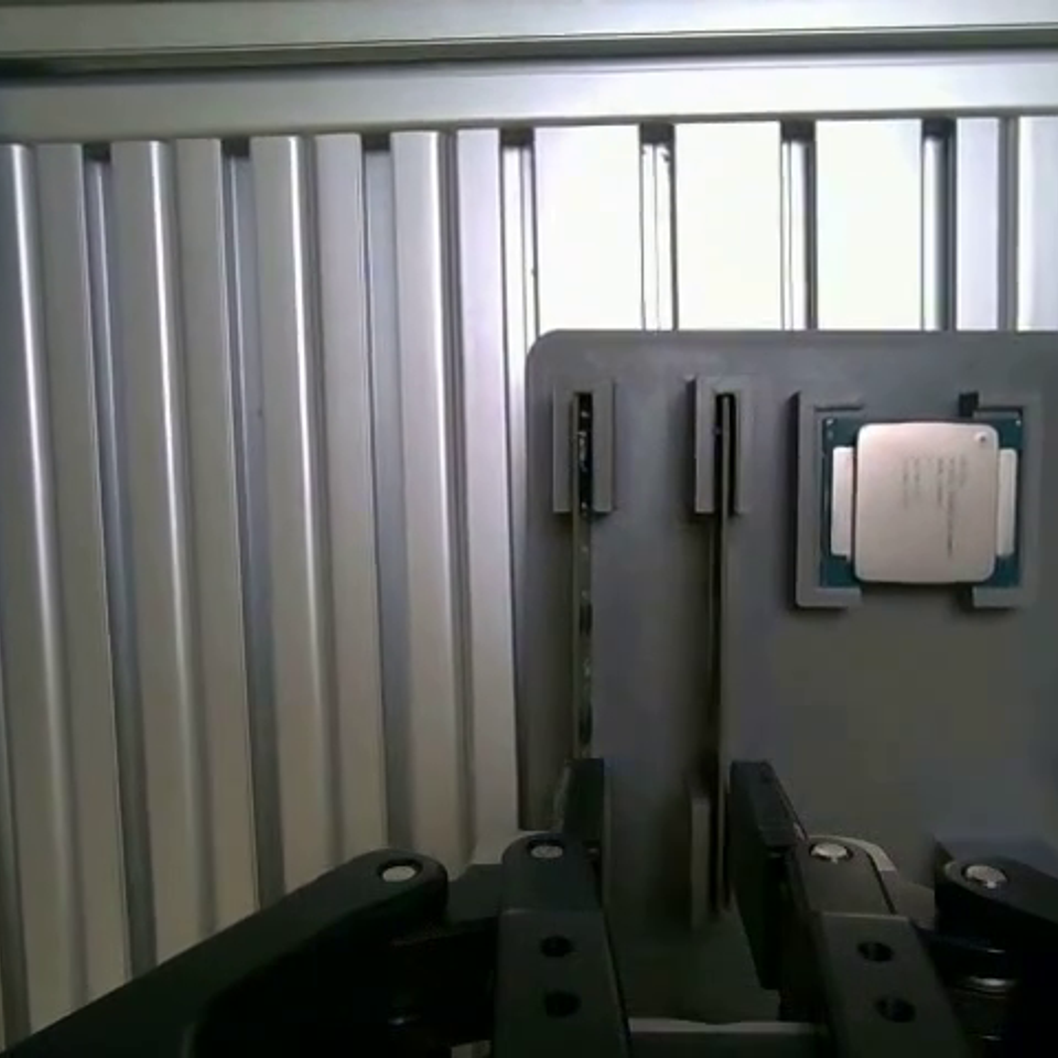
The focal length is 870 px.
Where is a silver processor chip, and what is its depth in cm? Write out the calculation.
Position in the image: (924, 474)
Edges: (930, 422), (930, 583)
Apparent span = 583 - 422 = 161 px
Real span ~ 4.2 cm
Depth = focal length * real span / apparent span = 870 * 4.2 / 161 = 22.7 cm
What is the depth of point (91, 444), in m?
0.25
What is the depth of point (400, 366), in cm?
25.1
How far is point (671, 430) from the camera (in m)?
0.24
